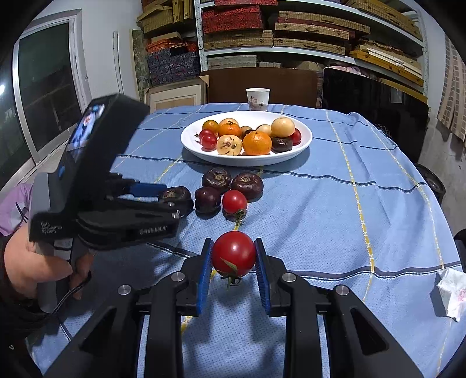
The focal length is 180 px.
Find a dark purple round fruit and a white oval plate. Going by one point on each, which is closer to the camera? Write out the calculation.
Dark purple round fruit: pixel (246, 183), depth ≈ 22.3 cm
White oval plate: pixel (250, 118), depth ≈ 41.6 cm
Compare the depths: 22.3 < 41.6
Closer to the camera: dark purple round fruit
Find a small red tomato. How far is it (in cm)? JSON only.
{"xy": [296, 135], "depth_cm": 30.7}
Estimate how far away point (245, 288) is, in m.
0.143
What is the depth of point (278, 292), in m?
0.070
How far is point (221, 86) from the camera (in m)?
1.187
